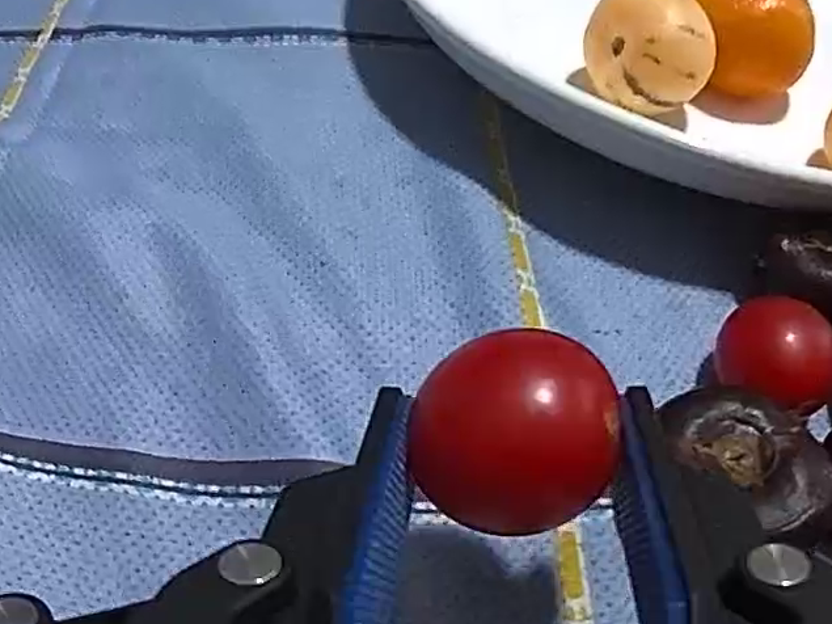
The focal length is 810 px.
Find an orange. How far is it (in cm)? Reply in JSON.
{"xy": [757, 11], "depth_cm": 23.7}
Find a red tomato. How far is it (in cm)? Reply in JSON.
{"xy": [510, 437], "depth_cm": 10.5}
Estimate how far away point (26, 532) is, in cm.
12.8
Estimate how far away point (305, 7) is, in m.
0.28
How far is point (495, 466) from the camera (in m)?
0.10
